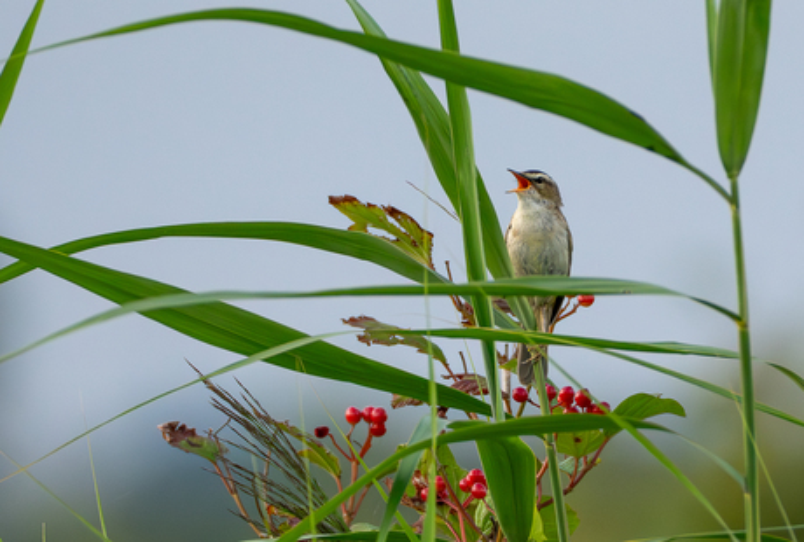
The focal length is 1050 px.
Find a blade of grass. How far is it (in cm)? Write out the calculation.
Position in the image: (458, 72)
Edge pixels: (49, 46), (720, 187)
Span in pixels = √((720 - 49)² + (187 - 46)²) = 686 px
Actual span ≈ 32.4 cm
Depth = focal length × actual span / span in pixels = 1050 × 32.4 / 686 = 49.6 cm
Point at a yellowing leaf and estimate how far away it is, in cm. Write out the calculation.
Position in the image: (392, 336)
Edge pixels: (343, 319), (446, 359)
Span in pixels = √((446 - 343)² + (359 - 319)²) = 110 px
Actual span ≈ 6.5 cm
Depth = focal length × actual span / span in pixels = 1050 × 6.5 / 110 = 62.0 cm
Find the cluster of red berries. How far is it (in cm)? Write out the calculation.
Position in the image: (359, 416)
Edge pixels: (315, 429), (387, 416)
Span in pixels = √((387 - 315)² + (429 - 416)²) = 73 px
Actual span ≈ 4.7 cm
Depth = focal length × actual span / span in pixels = 1050 × 4.7 / 73 = 67.6 cm
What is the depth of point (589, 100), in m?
0.495
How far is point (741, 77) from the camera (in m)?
0.502
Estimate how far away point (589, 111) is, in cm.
49.7
